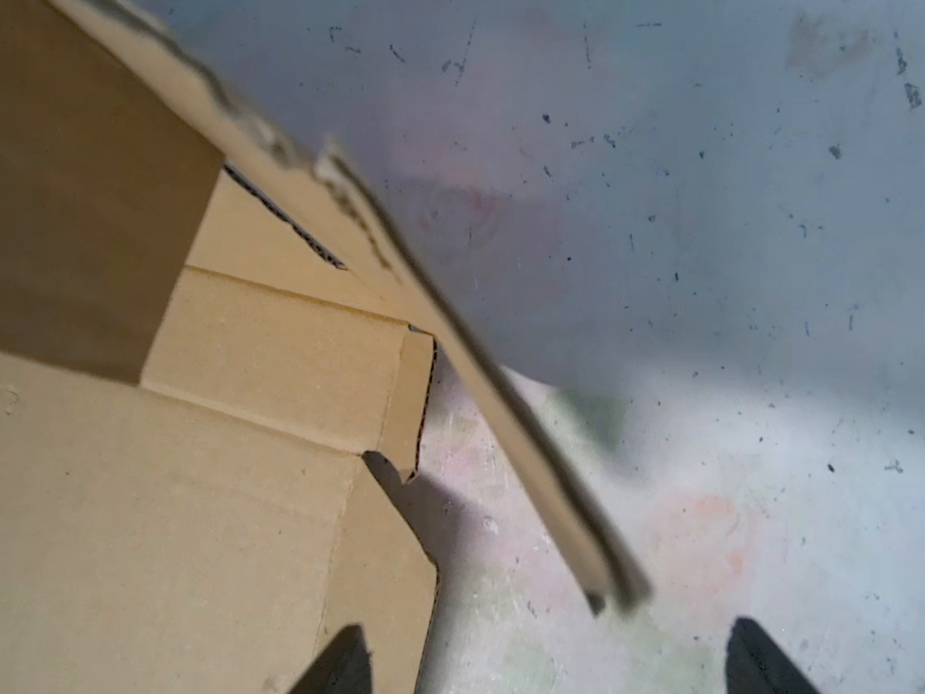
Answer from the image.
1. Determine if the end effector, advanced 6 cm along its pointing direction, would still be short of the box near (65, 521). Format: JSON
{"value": true}
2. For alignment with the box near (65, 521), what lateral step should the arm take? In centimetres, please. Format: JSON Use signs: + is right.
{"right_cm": -20.0}
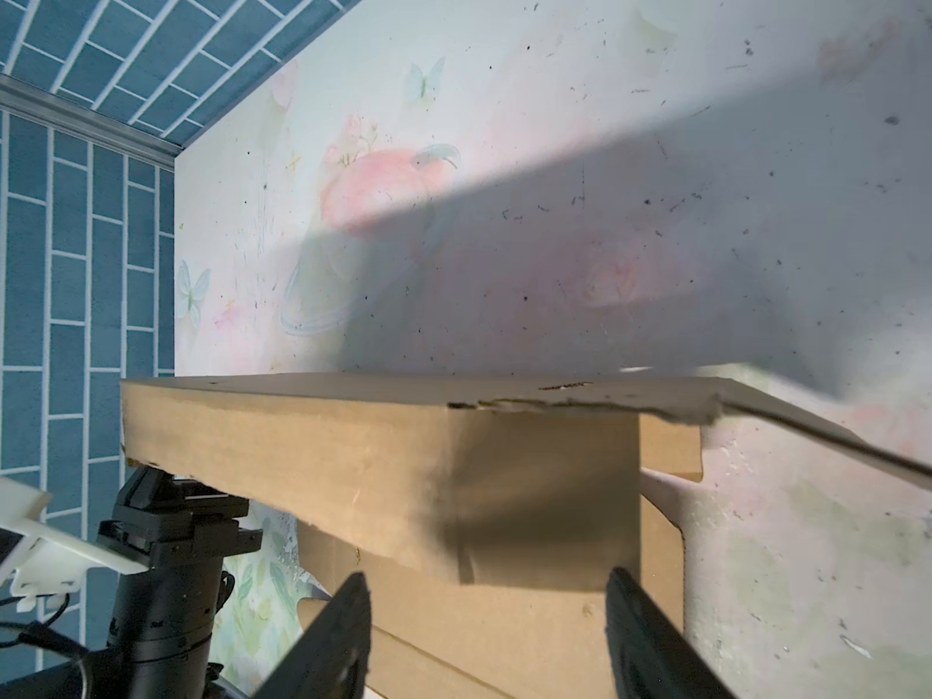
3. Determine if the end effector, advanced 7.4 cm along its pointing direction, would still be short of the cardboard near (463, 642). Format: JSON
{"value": true}
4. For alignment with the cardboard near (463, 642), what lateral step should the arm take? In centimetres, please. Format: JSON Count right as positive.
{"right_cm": -1.3}
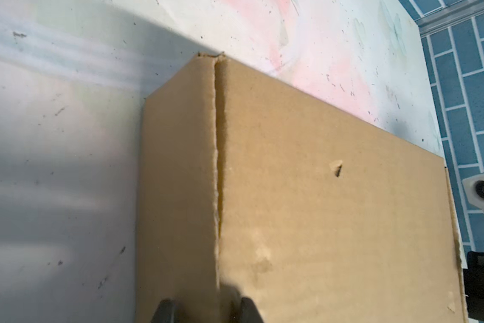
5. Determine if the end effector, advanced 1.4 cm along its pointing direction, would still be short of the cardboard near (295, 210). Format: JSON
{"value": true}
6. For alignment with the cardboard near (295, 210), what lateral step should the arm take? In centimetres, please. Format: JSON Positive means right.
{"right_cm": 4.0}
